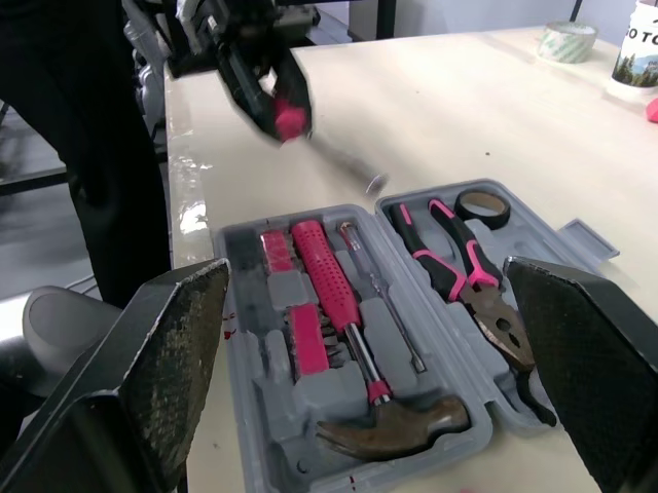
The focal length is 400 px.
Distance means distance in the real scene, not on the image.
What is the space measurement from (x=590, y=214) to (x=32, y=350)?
468 millimetres

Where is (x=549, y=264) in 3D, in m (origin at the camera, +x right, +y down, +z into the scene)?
(0.049, 0.003, 0.089)

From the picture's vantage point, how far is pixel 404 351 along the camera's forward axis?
226 millimetres

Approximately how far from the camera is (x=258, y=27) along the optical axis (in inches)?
9.67

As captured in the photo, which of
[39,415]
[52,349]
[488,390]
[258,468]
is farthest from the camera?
[52,349]

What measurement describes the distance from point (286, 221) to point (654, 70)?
494 mm

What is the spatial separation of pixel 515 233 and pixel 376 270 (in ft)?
0.372

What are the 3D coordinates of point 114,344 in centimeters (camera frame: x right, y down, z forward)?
(-3.3, 1.4, 6.1)

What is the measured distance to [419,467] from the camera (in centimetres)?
18.0

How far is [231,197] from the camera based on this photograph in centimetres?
36.2

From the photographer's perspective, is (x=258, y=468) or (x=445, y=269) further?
(x=445, y=269)

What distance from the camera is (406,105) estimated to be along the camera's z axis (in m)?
0.493

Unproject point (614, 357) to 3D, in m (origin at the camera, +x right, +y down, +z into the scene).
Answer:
(0.045, 0.017, 0.063)

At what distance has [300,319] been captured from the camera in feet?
0.779

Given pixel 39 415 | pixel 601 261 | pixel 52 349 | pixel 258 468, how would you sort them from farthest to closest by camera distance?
pixel 52 349, pixel 601 261, pixel 258 468, pixel 39 415

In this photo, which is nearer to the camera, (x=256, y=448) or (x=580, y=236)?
(x=256, y=448)

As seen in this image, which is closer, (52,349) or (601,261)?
(601,261)

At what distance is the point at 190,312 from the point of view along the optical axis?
0.075 meters

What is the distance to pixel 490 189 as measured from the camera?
13.07 inches

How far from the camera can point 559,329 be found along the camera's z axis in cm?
7.8

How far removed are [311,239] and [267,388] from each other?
4.47 inches

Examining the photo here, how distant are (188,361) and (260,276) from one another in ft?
0.670
